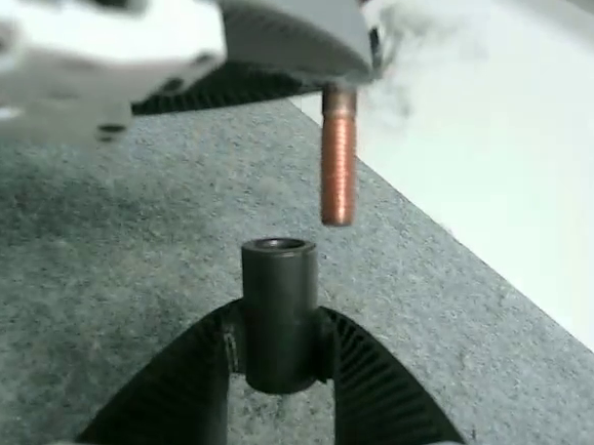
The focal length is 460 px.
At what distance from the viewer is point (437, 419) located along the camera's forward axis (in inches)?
3.32

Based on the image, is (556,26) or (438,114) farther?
(438,114)

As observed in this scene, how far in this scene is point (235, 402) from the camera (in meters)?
0.217

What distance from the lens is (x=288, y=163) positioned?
0.433 meters

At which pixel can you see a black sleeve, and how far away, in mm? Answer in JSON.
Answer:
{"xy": [277, 312], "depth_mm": 109}

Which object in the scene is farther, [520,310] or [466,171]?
[466,171]

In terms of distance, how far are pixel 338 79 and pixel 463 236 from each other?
392 millimetres

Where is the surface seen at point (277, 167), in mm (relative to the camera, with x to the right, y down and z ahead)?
(-18, -50, 418)

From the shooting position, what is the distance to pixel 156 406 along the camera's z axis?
8.5cm

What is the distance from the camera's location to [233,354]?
0.111 metres

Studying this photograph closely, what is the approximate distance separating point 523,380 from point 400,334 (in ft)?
0.335

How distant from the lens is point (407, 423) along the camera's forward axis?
3.29 inches

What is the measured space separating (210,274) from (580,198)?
12.66 inches

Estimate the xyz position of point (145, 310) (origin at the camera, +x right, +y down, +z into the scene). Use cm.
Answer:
(-7.7, 4.5, 23.6)

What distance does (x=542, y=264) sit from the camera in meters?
0.422

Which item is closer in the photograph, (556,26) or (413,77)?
(556,26)

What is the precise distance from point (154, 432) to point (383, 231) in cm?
34.9

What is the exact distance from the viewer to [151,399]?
8.6 centimetres
